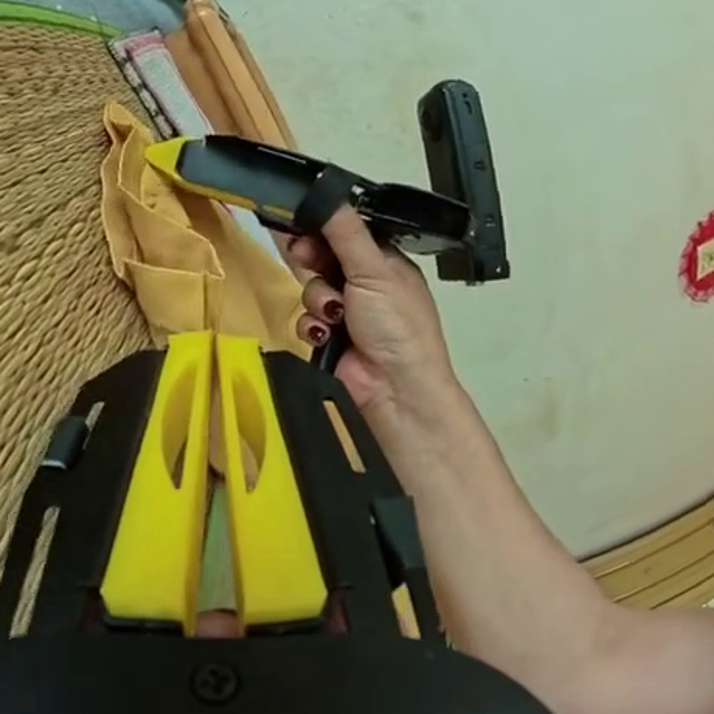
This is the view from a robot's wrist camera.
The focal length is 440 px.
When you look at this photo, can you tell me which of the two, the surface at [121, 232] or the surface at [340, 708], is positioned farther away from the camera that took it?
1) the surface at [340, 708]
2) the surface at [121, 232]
2
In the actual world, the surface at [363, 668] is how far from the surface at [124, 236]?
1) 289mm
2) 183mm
1
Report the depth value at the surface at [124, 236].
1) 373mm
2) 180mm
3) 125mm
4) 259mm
4
